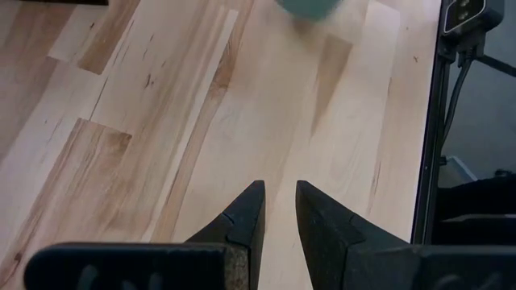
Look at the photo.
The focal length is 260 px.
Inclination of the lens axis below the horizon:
73 deg
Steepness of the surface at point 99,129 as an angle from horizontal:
0 deg
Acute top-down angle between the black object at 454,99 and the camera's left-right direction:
82 deg
